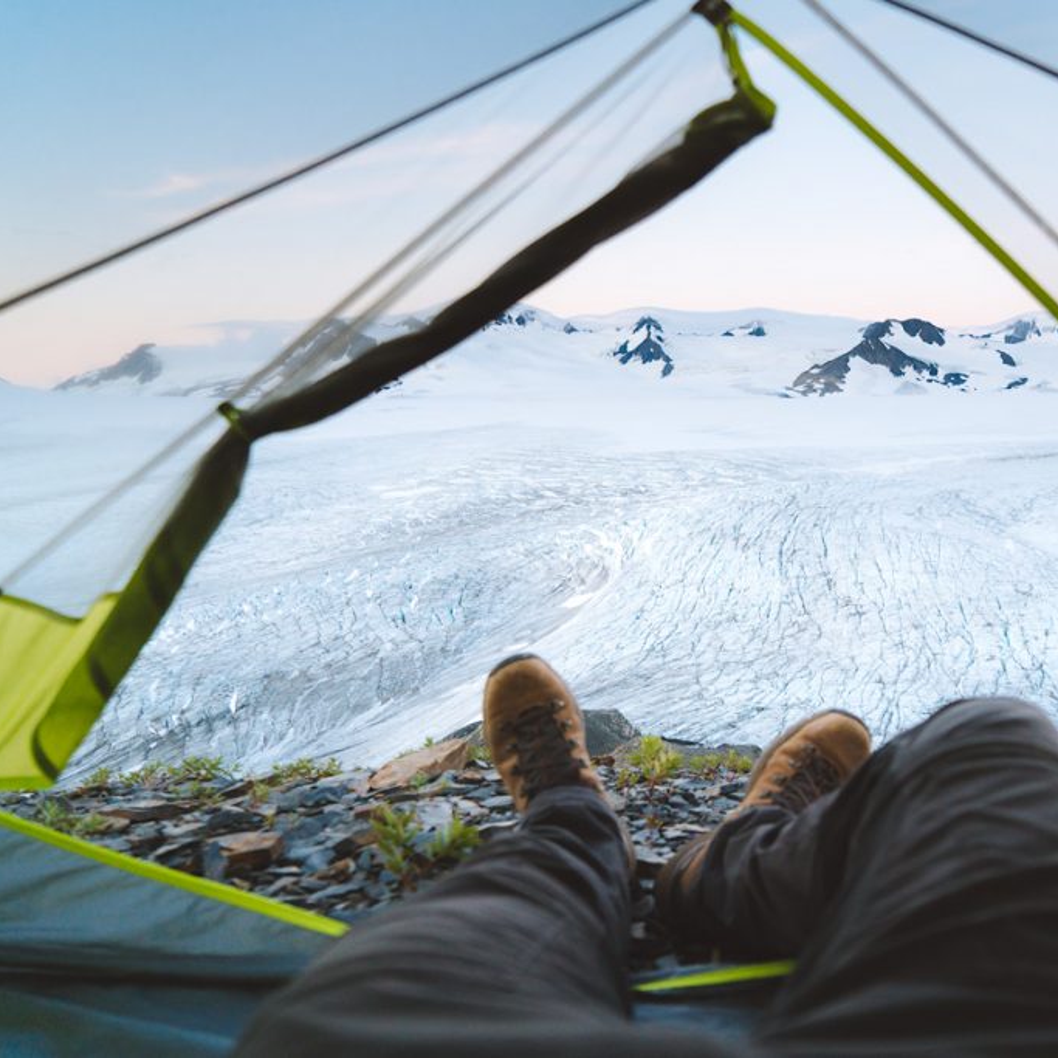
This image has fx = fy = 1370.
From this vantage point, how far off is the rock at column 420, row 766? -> 2.064m
